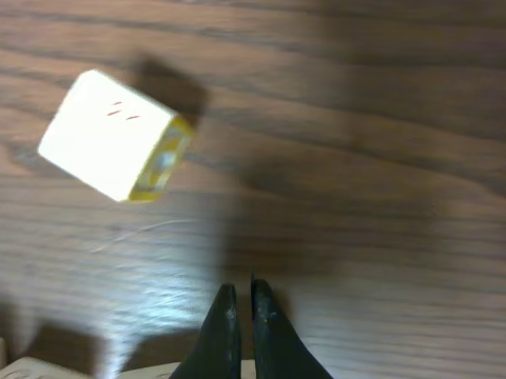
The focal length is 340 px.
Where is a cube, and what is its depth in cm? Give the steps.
Location: (116, 138)
Opposite edges: (90, 185), (142, 93)
Span in the image = √((142 − 90)² + (185 − 93)²) = 106 px
Actual span ≈ 3.1 cm
Depth = focal length × actual span / span in the image = 340 × 3.1 / 106 = 9.9 cm
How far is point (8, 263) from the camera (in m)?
0.13
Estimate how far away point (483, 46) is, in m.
0.12
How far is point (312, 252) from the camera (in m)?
0.12
